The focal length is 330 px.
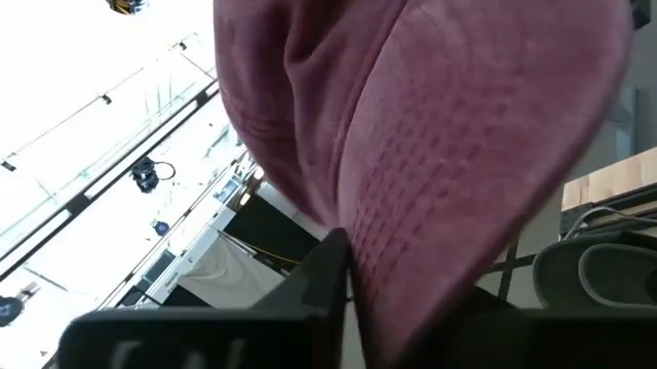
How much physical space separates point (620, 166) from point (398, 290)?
0.811 m

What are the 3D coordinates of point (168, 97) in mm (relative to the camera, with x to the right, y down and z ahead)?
(-1735, -960, 3530)

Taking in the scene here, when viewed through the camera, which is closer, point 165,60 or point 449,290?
point 449,290

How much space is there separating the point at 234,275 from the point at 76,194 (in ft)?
8.123

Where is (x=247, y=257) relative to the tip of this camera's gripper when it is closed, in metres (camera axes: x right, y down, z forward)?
(-1.157, 0.949, 4.463)

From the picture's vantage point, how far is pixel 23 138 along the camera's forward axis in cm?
247.7

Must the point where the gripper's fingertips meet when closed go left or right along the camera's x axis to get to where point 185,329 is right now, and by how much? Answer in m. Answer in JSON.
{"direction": "left", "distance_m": 0.026}

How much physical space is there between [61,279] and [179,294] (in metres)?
1.206

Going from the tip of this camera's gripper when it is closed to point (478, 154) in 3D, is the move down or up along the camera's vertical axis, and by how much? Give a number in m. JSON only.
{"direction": "up", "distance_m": 0.026}

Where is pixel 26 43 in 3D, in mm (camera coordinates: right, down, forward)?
(-2038, -964, 2201)

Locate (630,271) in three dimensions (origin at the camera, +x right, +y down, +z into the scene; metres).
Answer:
(0.396, 0.110, 0.434)

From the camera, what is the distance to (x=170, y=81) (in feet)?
11.306

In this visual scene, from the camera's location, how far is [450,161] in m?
0.076

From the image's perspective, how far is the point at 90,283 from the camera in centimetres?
379.2

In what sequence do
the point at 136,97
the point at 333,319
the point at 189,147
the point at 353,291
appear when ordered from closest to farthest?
the point at 333,319 < the point at 353,291 < the point at 136,97 < the point at 189,147

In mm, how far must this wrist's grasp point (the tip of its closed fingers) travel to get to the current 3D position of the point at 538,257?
521

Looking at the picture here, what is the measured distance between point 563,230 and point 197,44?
12.458 feet

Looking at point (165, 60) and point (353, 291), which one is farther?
point (165, 60)

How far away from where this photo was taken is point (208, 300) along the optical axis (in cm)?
416.7

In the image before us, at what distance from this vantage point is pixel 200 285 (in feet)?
13.816

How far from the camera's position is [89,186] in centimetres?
229.3

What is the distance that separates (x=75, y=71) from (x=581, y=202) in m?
3.309

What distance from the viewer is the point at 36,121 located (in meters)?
2.502

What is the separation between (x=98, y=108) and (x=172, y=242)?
198.9 cm

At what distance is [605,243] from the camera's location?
0.465 meters

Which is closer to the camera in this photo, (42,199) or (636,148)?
(636,148)

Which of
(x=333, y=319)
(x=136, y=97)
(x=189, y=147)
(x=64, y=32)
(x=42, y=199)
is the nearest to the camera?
(x=333, y=319)
